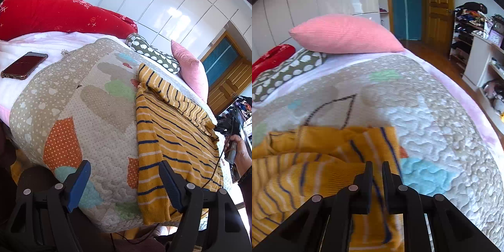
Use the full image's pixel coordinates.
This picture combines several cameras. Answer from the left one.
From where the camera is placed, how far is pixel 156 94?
0.35m

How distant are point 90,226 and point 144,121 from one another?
25.1 cm

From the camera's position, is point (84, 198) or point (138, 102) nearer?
point (84, 198)

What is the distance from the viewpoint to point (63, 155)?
0.15m

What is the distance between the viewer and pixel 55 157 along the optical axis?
5.64 inches

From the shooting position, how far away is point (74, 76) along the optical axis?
23.6 cm

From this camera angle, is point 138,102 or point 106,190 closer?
point 106,190

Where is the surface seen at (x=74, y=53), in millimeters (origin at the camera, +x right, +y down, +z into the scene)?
(-158, -227, 298)

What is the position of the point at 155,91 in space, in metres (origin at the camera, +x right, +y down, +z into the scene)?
(0.087, -0.101, 0.331)

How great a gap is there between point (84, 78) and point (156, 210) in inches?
12.06

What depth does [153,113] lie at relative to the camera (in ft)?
0.96

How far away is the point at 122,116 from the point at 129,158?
0.08 meters

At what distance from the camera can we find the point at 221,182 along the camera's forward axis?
264mm

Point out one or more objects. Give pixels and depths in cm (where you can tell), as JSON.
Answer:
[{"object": "red duvet", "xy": [60, 17]}, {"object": "yellow sweater", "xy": [166, 139], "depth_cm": 24.3}, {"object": "quilted bed cover", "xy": [91, 120], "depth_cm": 19.2}, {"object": "phone", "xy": [23, 65]}]

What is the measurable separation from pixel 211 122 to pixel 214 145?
9.5 centimetres

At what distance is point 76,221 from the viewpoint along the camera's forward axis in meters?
0.16

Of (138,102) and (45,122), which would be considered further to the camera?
(138,102)

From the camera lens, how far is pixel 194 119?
1.334ft
